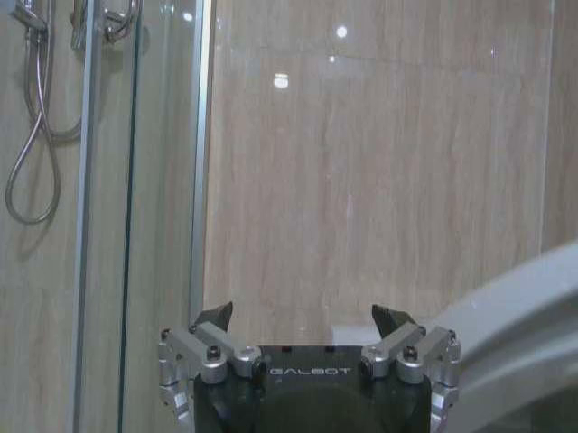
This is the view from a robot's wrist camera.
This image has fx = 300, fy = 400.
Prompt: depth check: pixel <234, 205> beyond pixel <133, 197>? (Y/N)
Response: Y.

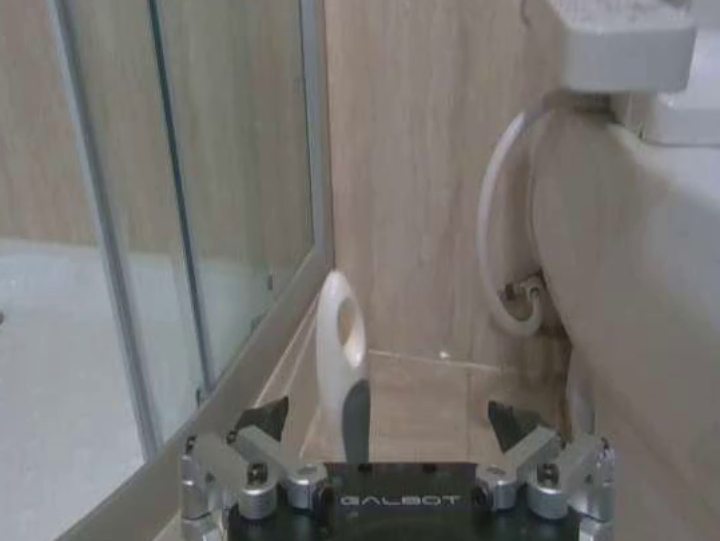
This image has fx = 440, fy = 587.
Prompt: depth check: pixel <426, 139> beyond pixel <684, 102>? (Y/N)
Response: Y.

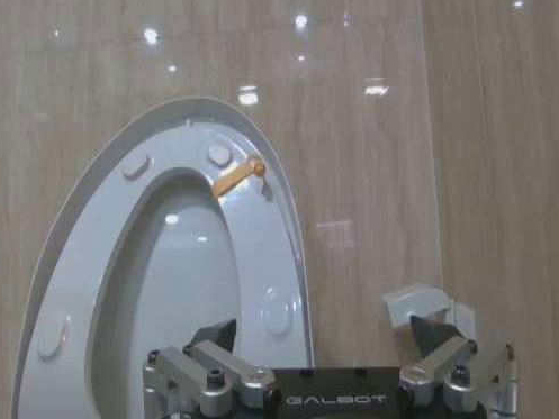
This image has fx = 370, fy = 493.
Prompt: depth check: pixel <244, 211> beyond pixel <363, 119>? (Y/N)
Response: N.

